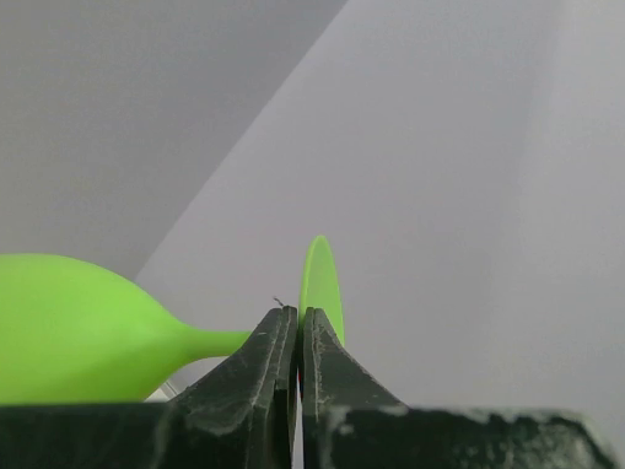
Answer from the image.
distant one of the surface at (447, 147), the surface at (21, 161) = The surface at (447, 147).
the surface at (443, 128) depth (from camera) = 28.9 inches.
measured depth of the surface at (468, 298) = 29.6 inches.
the surface at (623, 286) distance to camera = 27.1 inches.
lens-to-surface at (609, 68) distance = 26.3 inches.
